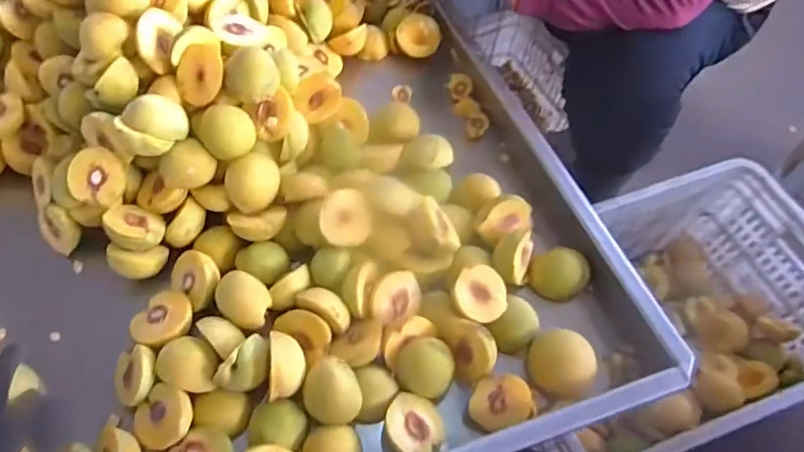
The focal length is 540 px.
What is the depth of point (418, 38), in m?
0.821
